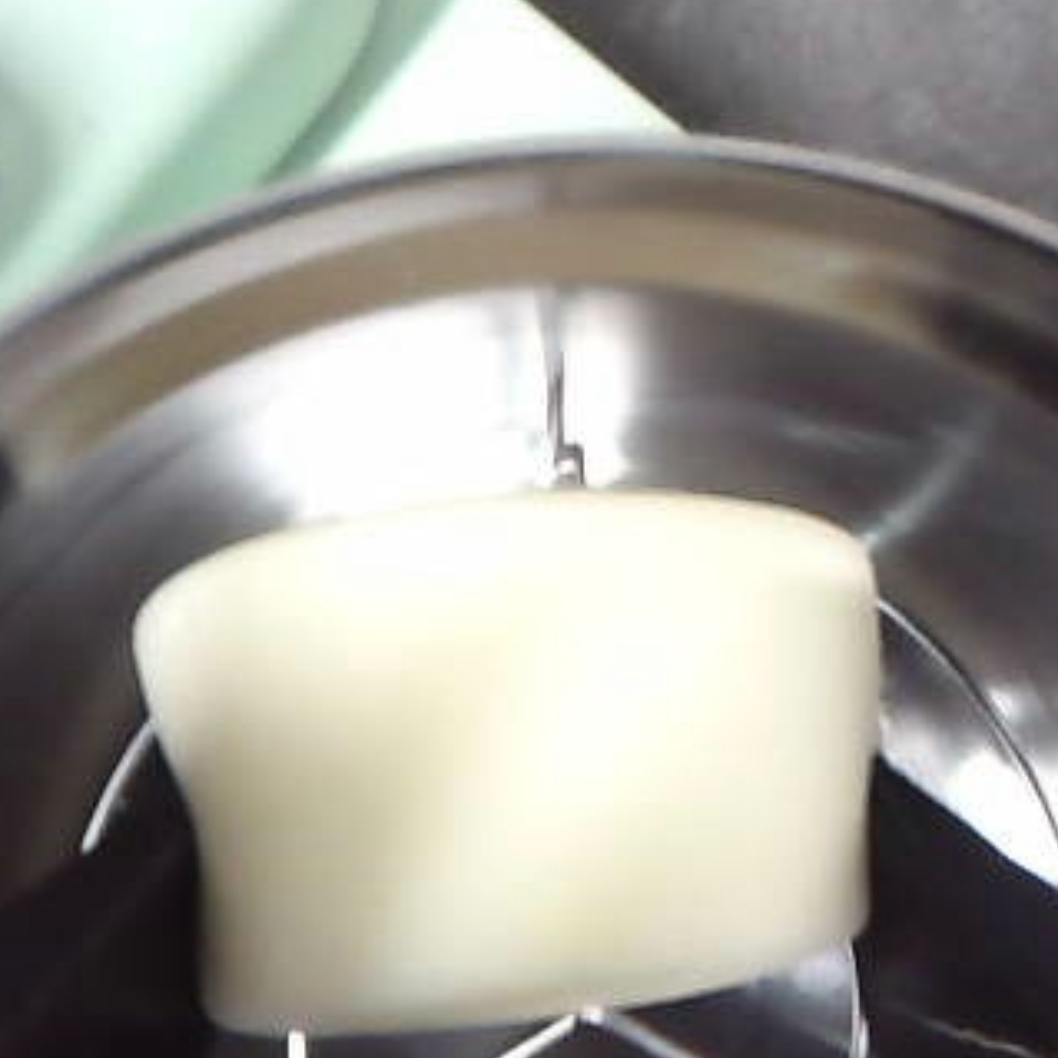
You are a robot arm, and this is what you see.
(1) Guess the length of the smooth bun. In millimetres, please.
Solution: 51
(2) How wide is the smooth bun where the fingers would close on it (millimetres)?
Solution: 35
(3) Depth reading at the smooth bun (millimetres)?
Solution: 101
